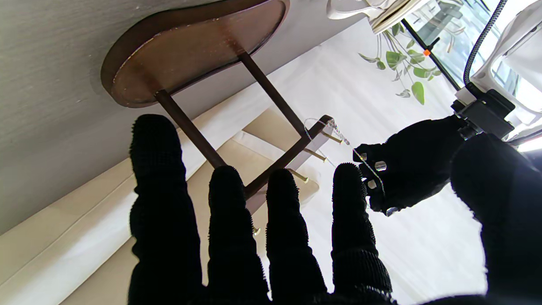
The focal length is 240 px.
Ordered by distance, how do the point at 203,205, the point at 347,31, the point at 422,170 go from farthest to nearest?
the point at 347,31, the point at 203,205, the point at 422,170

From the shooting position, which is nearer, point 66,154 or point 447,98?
point 66,154

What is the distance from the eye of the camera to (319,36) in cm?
69.8

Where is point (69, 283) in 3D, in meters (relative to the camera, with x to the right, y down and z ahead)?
(-0.315, 0.204, 0.382)

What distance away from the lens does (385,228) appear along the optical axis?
560mm

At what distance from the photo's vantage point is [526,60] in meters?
0.228

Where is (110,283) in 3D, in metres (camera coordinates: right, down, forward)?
(-0.262, 0.215, 0.400)

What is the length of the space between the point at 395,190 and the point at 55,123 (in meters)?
0.368

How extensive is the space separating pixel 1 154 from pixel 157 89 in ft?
0.477

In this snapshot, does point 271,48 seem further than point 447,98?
No

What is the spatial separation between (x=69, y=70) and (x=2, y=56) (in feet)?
0.144

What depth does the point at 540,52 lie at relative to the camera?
22.0cm

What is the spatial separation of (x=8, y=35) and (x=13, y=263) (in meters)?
0.404

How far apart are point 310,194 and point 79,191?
0.420 m

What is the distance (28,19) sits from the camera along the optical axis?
134 millimetres

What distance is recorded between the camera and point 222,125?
0.515 meters

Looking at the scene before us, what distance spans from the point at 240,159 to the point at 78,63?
34.6 centimetres

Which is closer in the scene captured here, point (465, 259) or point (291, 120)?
point (291, 120)

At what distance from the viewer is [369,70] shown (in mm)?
832

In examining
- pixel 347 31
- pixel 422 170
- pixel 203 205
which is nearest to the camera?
pixel 422 170

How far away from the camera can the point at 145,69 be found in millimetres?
231

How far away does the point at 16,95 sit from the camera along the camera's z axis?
0.171 metres

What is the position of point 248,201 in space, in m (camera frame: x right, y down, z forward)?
(-0.026, 0.056, 0.280)
